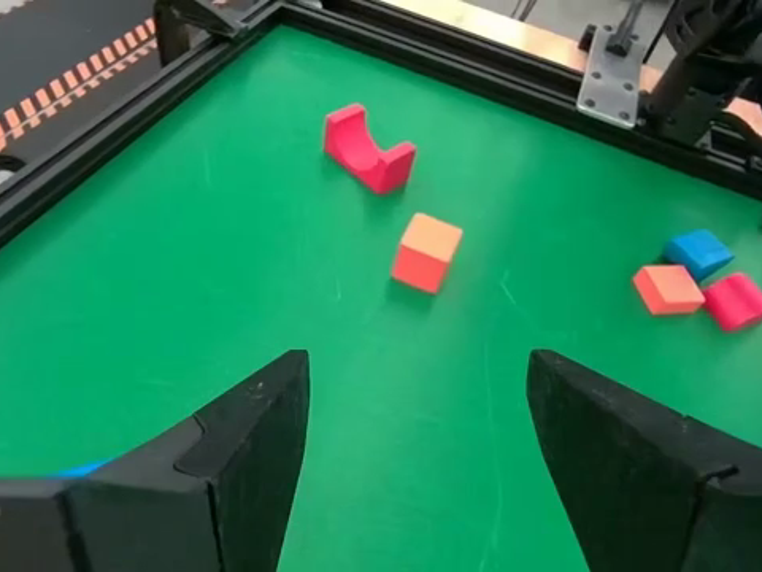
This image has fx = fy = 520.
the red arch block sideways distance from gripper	0.5in left
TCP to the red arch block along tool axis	11.3in
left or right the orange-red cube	right
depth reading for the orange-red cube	11.6in
